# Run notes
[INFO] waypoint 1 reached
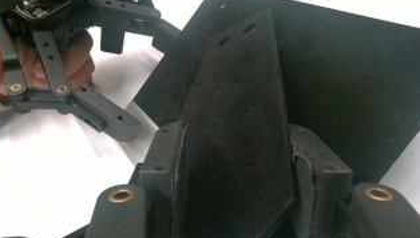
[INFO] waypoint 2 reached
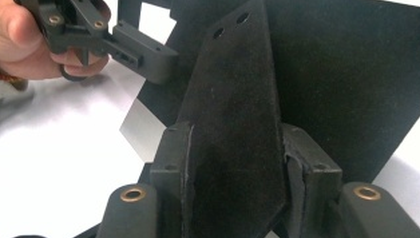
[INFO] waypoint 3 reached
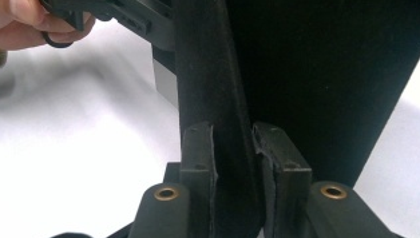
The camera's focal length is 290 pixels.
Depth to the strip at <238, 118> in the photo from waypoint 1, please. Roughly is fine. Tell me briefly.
That's 0.11m.

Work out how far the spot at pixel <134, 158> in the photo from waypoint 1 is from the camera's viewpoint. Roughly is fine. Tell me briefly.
The depth is 0.19m.

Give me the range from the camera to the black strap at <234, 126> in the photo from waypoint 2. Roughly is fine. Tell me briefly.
I'd say 0.11m.

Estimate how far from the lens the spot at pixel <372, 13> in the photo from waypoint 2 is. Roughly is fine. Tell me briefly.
Its depth is about 0.10m.

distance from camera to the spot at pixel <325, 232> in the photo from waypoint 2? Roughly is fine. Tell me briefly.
Around 0.07m.

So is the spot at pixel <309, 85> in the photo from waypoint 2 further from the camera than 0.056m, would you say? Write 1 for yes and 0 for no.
1

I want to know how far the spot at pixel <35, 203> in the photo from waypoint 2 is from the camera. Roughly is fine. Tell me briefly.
It's about 0.20m away.

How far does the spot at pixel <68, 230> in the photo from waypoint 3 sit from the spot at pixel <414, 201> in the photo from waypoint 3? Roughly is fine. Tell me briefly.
0.18m

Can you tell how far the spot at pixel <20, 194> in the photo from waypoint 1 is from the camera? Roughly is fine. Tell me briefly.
0.21m from the camera.

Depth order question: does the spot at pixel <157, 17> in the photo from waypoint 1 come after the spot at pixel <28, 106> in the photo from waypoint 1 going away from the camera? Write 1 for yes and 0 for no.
1

